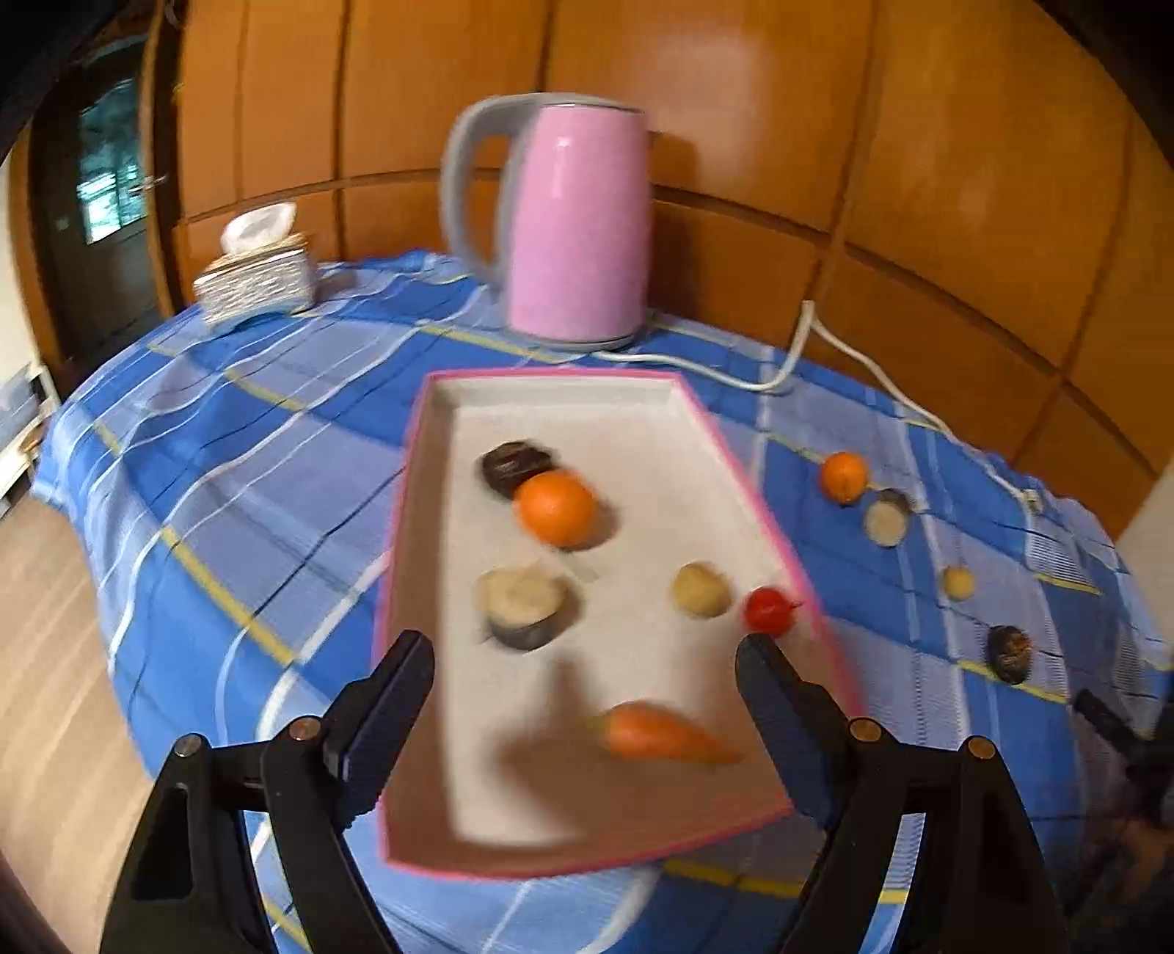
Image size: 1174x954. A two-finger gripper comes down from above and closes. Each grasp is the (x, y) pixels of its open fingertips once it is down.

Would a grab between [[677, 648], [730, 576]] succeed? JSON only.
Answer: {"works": true}

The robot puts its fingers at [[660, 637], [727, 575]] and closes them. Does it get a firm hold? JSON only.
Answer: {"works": true}

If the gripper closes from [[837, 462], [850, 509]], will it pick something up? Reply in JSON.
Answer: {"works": true}

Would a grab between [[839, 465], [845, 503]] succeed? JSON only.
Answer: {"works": true}

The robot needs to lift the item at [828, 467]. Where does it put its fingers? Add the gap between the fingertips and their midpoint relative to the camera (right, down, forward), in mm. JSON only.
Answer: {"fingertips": [[806, 476], [873, 487]], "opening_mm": 63, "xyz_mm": [189, -21, 291]}

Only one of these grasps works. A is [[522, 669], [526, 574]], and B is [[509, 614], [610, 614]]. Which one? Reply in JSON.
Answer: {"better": "A", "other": "finger_hits_object"}

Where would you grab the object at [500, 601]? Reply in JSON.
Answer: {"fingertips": [[461, 619], [581, 616]]}

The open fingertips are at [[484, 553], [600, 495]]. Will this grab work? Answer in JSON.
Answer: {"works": true}

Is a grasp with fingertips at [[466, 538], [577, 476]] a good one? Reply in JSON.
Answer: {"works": false, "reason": "slips"}

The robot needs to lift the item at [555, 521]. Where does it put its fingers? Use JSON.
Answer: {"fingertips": [[495, 526], [613, 535]]}

